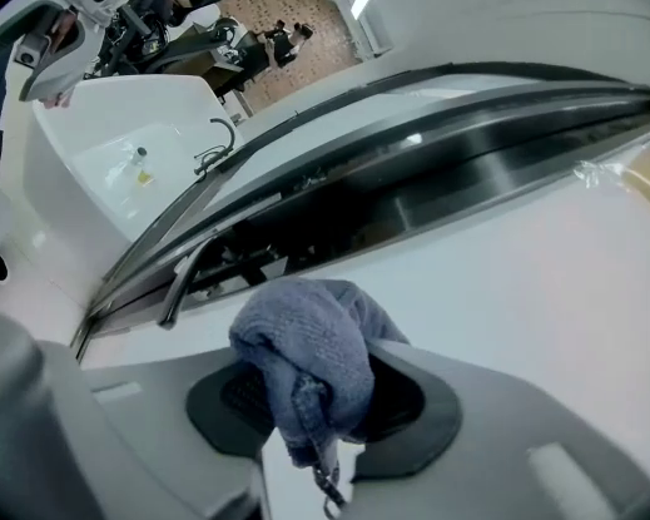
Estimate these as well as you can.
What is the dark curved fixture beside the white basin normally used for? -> Running water into the sink
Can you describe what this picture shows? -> A grey robot gripper holds a bunched-up cloth above a white surface, with a dark, glossy appliance-like object behind it and a white sink with a dark faucet at the upper left.
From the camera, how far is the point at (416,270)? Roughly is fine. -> 137 mm.
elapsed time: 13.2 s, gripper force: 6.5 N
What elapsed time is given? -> 13.2 s
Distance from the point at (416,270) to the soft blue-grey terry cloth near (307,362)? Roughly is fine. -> 107 mm.
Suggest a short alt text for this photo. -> Gripper holding a cloth near a sink
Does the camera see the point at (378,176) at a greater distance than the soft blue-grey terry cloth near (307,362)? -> Yes.
